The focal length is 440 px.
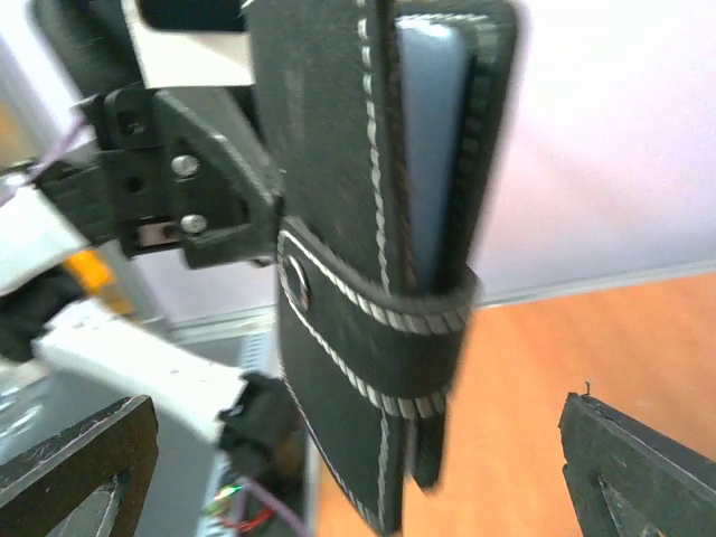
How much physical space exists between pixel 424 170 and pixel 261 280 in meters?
0.718

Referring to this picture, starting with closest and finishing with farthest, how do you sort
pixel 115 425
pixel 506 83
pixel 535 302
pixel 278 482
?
pixel 506 83 < pixel 115 425 < pixel 278 482 < pixel 535 302

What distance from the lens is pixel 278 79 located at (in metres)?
0.079

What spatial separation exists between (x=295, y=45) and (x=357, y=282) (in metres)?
0.038

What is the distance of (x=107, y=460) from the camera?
0.078 meters

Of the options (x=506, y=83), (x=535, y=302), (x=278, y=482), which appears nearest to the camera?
(x=506, y=83)

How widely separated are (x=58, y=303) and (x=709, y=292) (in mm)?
823

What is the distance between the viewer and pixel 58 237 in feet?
1.006

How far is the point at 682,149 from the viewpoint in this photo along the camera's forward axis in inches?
24.43

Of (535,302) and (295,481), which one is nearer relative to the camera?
(295,481)

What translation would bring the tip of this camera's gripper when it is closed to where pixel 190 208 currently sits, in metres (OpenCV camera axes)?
(-0.059, -0.054, 0.060)

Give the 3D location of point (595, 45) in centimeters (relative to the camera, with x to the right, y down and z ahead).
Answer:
(29.9, -27.3, 54.0)

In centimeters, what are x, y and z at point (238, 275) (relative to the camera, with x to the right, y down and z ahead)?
(-19.7, 1.8, 74.6)

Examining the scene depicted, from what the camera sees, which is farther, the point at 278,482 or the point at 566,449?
the point at 278,482

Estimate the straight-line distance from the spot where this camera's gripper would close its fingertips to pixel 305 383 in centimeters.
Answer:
1.4

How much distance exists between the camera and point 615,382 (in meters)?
0.540

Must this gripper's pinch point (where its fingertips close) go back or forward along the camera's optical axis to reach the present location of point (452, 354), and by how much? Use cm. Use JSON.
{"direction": "back", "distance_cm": 3.1}

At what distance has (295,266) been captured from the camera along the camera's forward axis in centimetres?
8.1

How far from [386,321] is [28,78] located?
728mm

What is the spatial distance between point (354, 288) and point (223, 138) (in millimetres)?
80

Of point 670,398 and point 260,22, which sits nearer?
point 260,22

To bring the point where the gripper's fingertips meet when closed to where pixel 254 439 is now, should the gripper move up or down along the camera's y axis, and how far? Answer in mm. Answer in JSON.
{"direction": "down", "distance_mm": 129}

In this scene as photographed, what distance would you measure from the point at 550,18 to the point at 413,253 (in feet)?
1.941

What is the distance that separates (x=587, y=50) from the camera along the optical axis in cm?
54.3

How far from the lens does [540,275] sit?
74.5cm

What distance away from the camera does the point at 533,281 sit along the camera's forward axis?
0.750 m

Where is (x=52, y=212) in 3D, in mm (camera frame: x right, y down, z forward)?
(-200, -35, 287)
